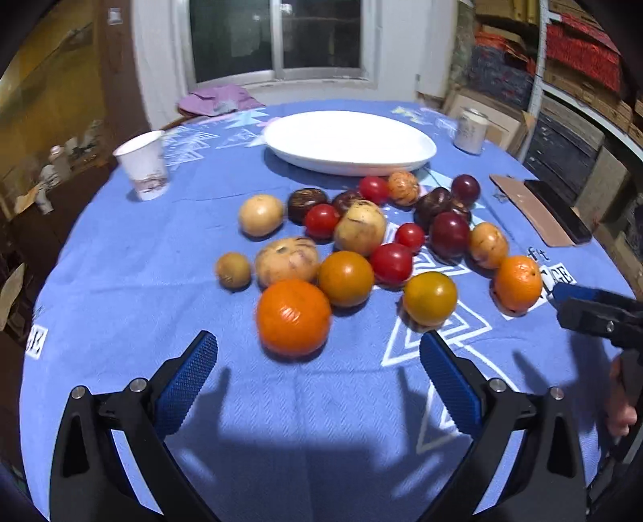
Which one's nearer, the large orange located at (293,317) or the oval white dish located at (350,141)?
The large orange
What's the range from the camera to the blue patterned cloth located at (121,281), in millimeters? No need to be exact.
182 mm
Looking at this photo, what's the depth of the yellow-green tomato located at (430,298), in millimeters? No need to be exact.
143 mm
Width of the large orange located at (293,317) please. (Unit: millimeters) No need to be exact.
43 mm
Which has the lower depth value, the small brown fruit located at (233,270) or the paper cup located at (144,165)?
The small brown fruit
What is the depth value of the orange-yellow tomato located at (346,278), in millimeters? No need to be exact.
155 mm
